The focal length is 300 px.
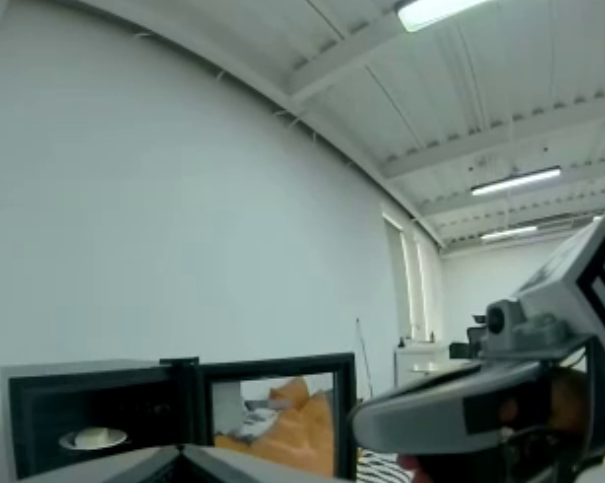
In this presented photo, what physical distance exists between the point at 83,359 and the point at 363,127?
313.8 cm

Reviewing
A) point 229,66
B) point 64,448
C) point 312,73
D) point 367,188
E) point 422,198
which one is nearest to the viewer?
point 64,448

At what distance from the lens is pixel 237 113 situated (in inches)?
77.89

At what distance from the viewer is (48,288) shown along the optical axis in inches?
28.63

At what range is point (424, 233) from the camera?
579.8 cm

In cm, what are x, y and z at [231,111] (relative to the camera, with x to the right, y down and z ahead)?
(-41.7, -87.3, 193.2)

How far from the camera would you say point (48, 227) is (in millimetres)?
788

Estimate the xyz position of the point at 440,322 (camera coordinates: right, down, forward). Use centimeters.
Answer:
(264.0, 139.0, 568.6)

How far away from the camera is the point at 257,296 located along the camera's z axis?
1.614 metres

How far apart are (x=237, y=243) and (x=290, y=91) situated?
136.1 cm

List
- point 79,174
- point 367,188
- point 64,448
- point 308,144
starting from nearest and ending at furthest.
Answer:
point 64,448 → point 79,174 → point 308,144 → point 367,188

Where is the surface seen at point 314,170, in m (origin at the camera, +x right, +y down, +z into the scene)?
(0.111, -0.596, 2.648)

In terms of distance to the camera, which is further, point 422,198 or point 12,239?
point 422,198

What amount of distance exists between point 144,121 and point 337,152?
2.232 m

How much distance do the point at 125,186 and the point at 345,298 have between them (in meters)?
1.913

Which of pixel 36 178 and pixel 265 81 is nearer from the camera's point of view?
pixel 36 178

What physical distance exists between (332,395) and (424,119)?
10.397 feet

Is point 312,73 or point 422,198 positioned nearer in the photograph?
point 312,73

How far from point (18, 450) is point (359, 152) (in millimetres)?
3483

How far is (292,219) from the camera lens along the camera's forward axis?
6.996ft

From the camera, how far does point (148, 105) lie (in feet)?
4.457

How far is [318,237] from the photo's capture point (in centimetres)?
237.9

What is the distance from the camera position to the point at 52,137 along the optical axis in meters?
0.888
